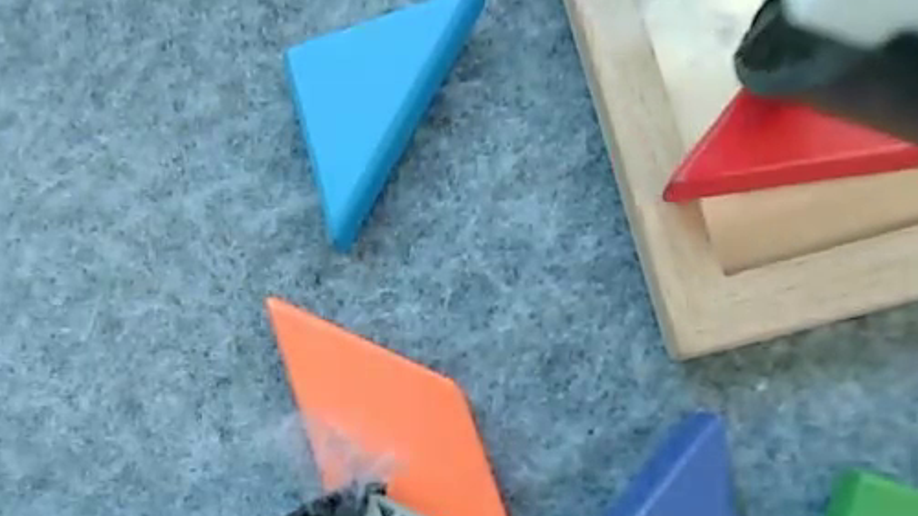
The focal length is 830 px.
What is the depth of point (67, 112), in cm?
15.2
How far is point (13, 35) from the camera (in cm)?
15.5
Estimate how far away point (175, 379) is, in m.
0.144
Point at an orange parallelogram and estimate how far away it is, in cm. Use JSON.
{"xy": [380, 414], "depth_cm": 12.8}
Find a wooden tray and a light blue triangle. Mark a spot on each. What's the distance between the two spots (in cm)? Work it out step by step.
Wooden tray: at (911, 248), depth ≈ 11.9 cm
Light blue triangle: at (364, 83), depth ≈ 13.4 cm
Gap in the image plane ≈ 8.4 cm
Depth gap = 13.4 − 11.9 = 1.5 cm
Distance = √(gap in the image plane² + depth gap²) = √(8.4² + 1.5²) = 8.5 cm
